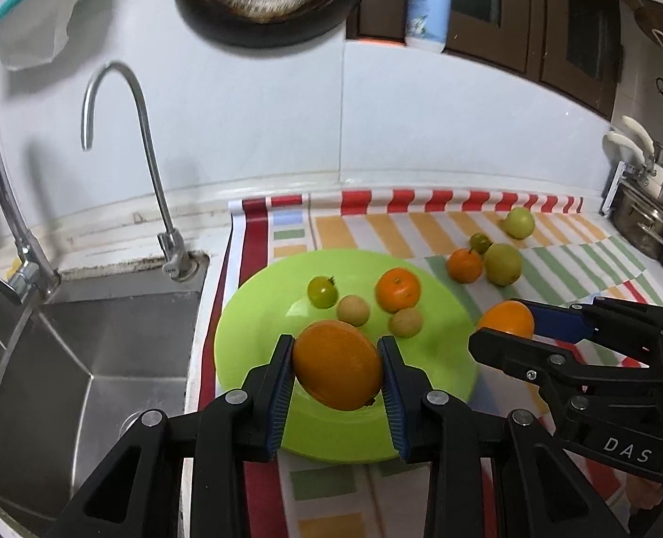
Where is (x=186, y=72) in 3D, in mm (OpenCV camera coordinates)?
(-178, -241, 261)

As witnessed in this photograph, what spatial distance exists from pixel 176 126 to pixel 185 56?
0.315ft

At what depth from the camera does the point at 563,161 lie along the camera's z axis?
0.426 m

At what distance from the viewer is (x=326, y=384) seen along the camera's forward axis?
9.8 centimetres

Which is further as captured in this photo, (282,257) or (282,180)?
(282,180)

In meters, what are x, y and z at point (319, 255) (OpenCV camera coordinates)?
(-0.013, -0.015, 0.311)

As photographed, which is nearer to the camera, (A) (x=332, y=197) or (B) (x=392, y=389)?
(B) (x=392, y=389)

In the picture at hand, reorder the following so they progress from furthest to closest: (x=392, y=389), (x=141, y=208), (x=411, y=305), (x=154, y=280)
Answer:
(x=141, y=208)
(x=154, y=280)
(x=411, y=305)
(x=392, y=389)

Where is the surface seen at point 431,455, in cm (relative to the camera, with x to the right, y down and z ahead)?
(2.7, 5.0, 6.3)

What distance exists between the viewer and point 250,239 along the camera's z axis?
366mm

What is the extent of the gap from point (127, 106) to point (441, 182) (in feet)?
1.566

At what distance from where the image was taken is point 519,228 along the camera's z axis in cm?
36.8

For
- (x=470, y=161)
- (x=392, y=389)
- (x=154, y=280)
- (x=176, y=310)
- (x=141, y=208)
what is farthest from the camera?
(x=470, y=161)

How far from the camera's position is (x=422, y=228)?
394 mm

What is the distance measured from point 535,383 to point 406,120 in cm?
36.6

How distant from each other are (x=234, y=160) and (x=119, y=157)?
0.578 ft

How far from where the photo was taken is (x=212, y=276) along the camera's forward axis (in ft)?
1.028

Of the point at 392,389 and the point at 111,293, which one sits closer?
the point at 392,389

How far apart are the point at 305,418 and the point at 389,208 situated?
325 mm

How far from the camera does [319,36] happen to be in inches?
10.33

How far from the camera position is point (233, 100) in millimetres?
302

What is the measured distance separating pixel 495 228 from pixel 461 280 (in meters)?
0.172

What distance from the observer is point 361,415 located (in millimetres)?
184
